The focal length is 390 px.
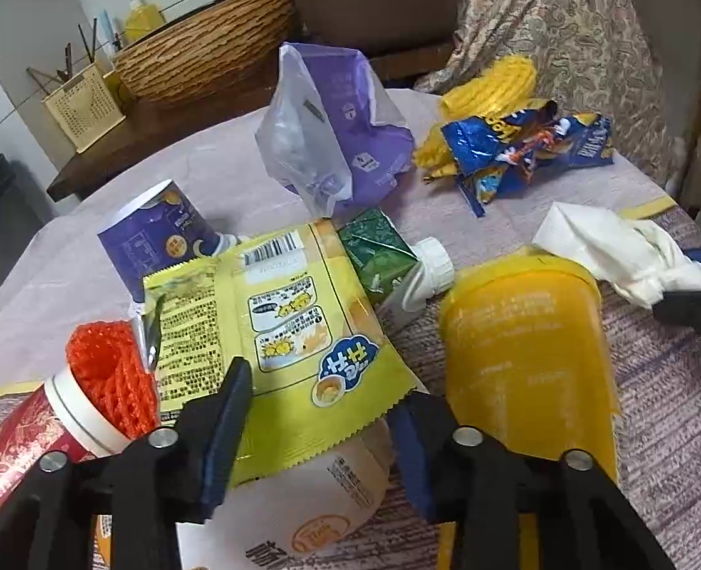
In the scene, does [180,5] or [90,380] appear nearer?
[90,380]

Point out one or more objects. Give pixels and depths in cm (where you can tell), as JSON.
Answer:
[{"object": "flat yellow-green snack wrapper", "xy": [265, 311], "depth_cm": 14.9}, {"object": "white printed cup", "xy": [290, 518], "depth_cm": 10.4}, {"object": "white screw cap", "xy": [435, 264], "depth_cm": 17.7}, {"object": "red paper cup", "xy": [2, 468]}, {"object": "orange foam net", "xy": [112, 380]}, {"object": "purple paper cup", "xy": [156, 239], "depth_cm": 20.4}]

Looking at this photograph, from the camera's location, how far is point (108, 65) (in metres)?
0.72

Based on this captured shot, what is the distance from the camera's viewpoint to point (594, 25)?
0.40m

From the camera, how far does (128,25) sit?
2.195 ft

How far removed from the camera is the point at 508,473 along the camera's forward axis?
6.7 cm

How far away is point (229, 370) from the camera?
0.11 metres

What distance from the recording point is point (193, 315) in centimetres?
15.4

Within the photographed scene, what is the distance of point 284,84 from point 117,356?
0.16 metres

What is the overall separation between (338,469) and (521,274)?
0.09 metres

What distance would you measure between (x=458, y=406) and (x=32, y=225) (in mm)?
971

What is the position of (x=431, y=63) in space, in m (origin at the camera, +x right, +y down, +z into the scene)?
(0.121, -0.308, 0.469)

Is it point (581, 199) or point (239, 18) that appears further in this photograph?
point (239, 18)

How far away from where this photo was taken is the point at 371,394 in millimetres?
114

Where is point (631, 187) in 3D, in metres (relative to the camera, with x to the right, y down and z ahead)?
(0.200, -0.065, 0.212)

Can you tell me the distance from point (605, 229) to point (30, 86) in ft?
3.13

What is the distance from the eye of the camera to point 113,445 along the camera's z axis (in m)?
0.15

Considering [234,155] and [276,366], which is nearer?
[276,366]
